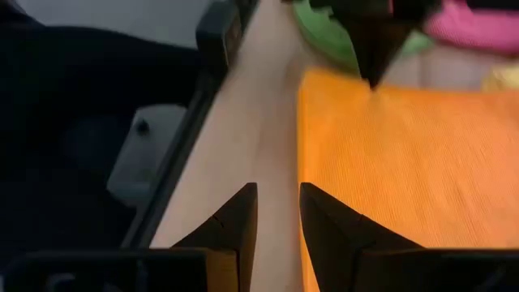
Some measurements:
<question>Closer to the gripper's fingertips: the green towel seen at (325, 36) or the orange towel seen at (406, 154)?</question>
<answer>the orange towel</answer>
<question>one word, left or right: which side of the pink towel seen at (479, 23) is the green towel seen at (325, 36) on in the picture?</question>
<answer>left</answer>
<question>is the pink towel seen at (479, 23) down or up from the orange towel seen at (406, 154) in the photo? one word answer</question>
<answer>up</answer>
